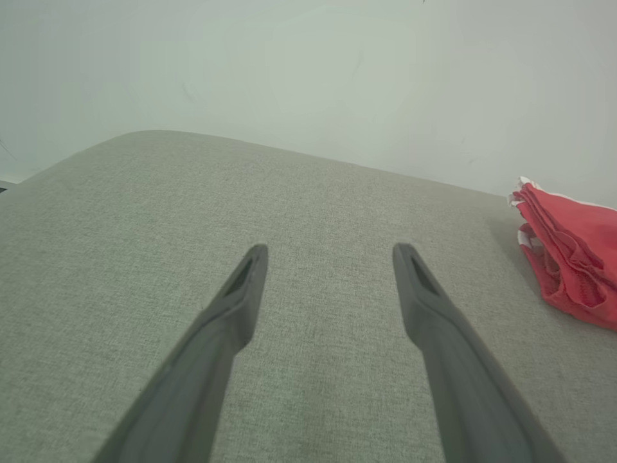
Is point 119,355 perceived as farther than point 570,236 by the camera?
No

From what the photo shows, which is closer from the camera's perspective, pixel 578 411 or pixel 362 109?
pixel 578 411

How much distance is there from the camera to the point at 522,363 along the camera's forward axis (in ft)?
0.67

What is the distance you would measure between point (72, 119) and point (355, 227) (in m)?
0.72

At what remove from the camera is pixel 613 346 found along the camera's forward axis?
22.3 cm

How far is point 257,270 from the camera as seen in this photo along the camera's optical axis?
0.10 metres

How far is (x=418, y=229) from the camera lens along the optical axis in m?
0.32

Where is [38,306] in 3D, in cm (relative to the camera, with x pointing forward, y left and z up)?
(20.2, 17.5, -4.9)

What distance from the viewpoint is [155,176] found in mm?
349

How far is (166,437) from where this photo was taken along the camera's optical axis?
2.11 inches

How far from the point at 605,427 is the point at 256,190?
0.34m

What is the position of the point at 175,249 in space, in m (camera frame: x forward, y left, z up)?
(0.253, 0.106, -0.014)

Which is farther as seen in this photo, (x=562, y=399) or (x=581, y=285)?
(x=581, y=285)

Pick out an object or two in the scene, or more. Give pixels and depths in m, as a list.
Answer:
- garment [603,264]: 0.217 m

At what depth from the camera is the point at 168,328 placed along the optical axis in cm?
19.9

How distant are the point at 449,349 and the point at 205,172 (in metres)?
0.35

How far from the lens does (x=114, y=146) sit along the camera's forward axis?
425 millimetres

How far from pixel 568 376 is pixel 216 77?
0.68m
